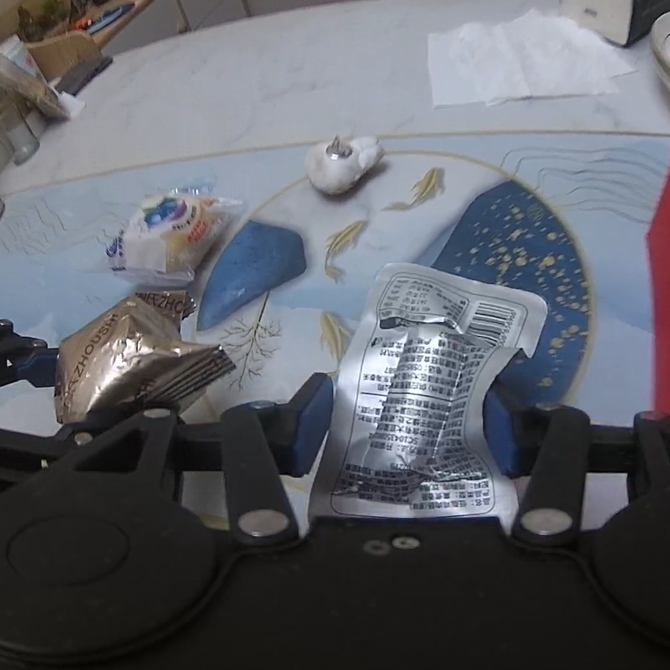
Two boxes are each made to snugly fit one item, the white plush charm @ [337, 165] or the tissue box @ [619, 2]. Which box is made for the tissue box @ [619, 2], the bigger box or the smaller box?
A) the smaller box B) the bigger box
B)

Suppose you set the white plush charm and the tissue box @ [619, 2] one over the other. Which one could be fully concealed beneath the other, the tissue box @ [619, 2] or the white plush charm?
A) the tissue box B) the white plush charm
B)

